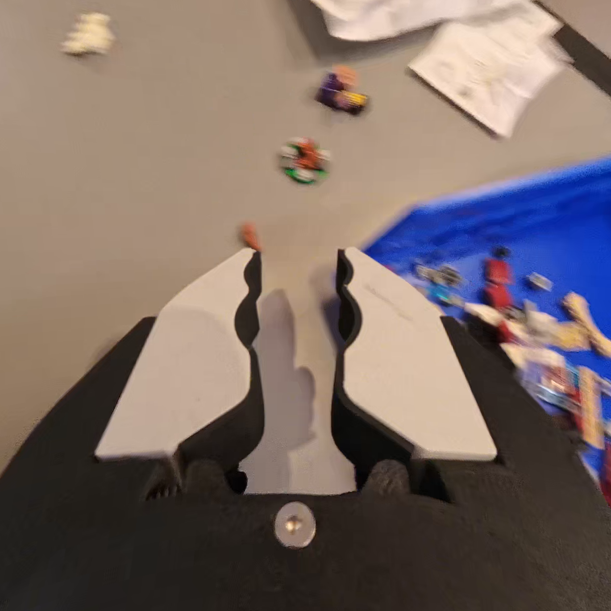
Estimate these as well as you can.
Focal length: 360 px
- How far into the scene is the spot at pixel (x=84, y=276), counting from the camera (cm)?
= 20.4
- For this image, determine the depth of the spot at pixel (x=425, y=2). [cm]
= 23.8
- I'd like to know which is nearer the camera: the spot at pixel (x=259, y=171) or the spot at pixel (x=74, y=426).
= spot at pixel (x=74, y=426)
